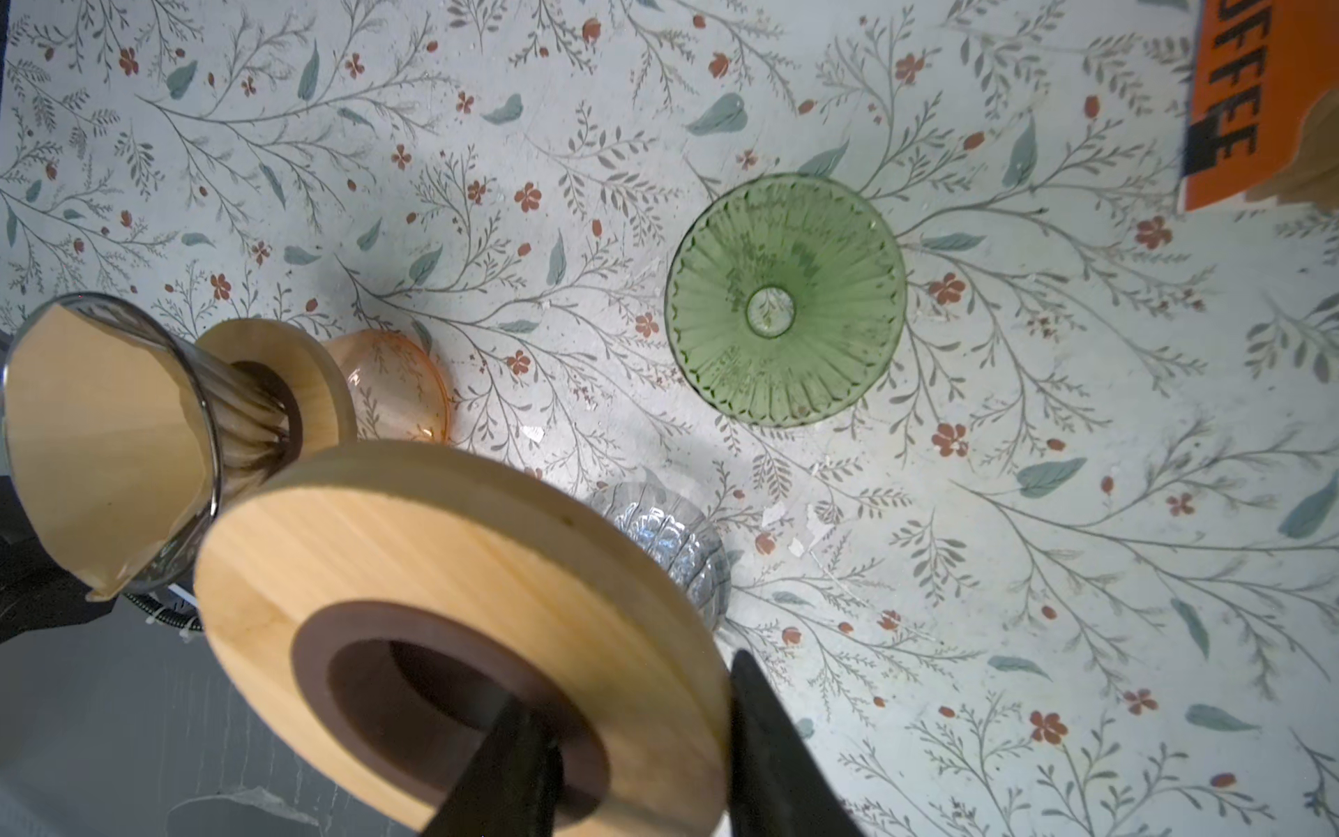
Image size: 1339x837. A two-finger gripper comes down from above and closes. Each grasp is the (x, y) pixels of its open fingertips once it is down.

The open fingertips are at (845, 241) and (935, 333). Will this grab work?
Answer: No

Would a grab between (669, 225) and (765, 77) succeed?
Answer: No

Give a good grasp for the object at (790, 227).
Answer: [[768, 319], [884, 183]]

